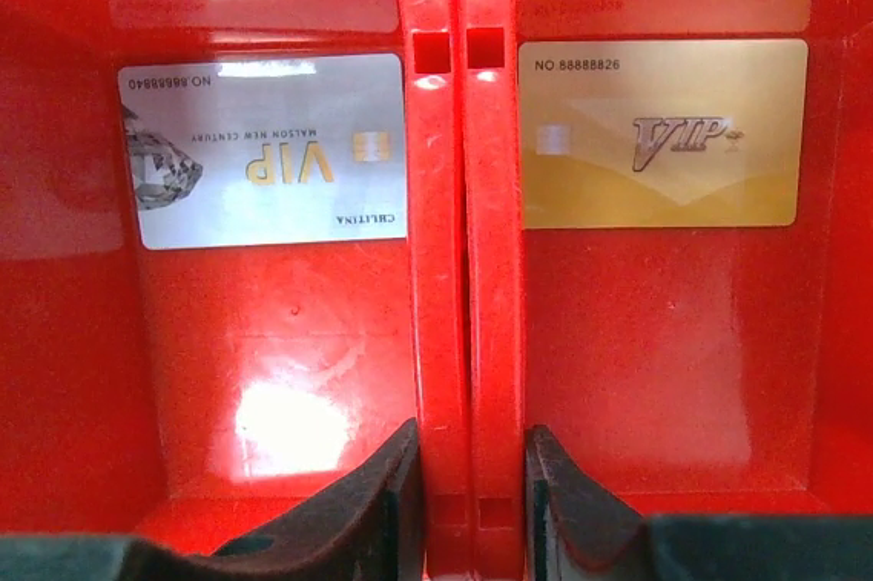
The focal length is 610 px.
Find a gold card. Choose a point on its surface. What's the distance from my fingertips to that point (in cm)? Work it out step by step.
Where the fingertips would meet: at (489, 430), depth ~ 14.9 cm
Gold card: at (660, 132), depth ~ 17.9 cm
Ahead = object depth - fingertip depth = 17.9 - 14.9 = 3.0 cm
Right of the fingertips ~ 5.0 cm
Down from the fingertips ~ -8.5 cm
Straight-line distance = sqrt(ahead**2 + right**2 + down**2) = sqrt(3.0**2 + 5.0**2 + (-8.5)**2) = 10.3 cm
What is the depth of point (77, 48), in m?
0.164
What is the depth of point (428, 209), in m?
0.114
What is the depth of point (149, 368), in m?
0.195
